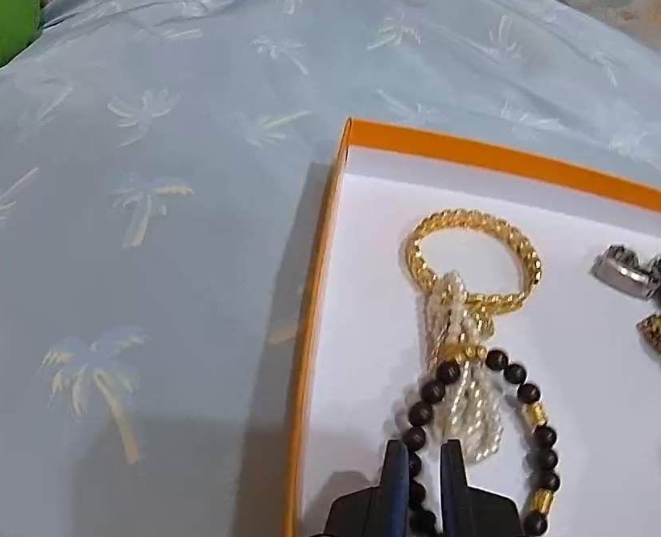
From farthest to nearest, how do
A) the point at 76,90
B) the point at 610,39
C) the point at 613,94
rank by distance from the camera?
the point at 610,39 > the point at 613,94 > the point at 76,90

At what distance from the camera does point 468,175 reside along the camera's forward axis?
23.6 cm

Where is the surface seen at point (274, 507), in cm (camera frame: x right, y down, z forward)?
(-1.8, 6.6, 12.7)

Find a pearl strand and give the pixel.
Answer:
[464, 382]

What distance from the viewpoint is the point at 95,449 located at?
5.23 inches

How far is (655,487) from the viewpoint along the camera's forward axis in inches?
5.26

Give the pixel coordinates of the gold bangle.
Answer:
[474, 256]

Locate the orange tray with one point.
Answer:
(335, 252)

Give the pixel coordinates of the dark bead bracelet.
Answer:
[531, 413]

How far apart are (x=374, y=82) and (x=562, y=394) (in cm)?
23.5

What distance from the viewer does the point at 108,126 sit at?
257 millimetres

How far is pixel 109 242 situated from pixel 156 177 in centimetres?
4.7

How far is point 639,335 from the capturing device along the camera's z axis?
186 mm

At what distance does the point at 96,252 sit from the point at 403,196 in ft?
0.465

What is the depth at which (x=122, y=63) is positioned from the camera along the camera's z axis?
29.5 cm

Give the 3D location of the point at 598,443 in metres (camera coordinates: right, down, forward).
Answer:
(0.093, 0.061, 0.147)

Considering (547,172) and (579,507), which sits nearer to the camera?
(579,507)

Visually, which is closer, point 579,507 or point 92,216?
point 579,507

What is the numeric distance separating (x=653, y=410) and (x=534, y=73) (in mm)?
264

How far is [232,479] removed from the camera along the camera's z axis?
132 mm

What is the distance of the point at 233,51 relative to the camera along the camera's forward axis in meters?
0.311

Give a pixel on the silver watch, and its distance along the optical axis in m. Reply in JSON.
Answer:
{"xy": [645, 274], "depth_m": 0.203}
